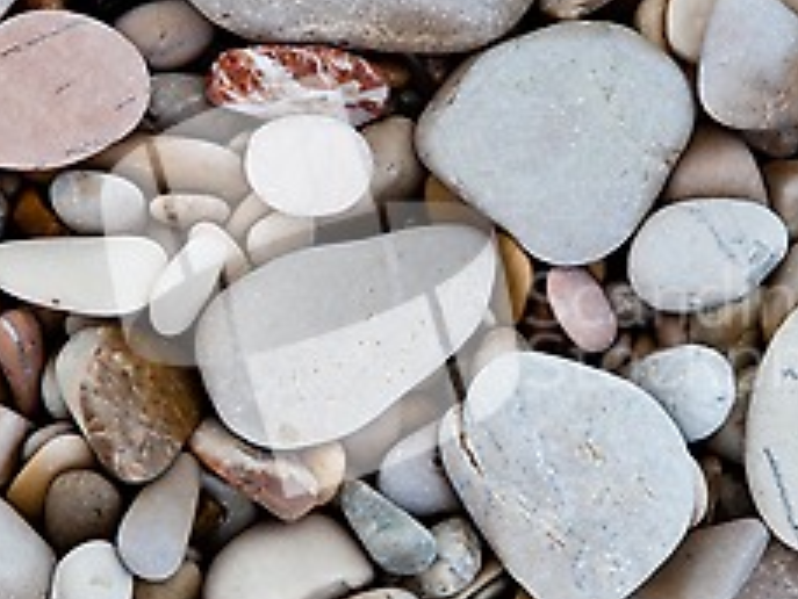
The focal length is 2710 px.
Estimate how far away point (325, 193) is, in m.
0.571
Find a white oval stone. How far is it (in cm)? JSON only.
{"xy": [343, 332], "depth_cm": 56.3}
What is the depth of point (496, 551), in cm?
56.8
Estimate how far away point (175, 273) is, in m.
0.560
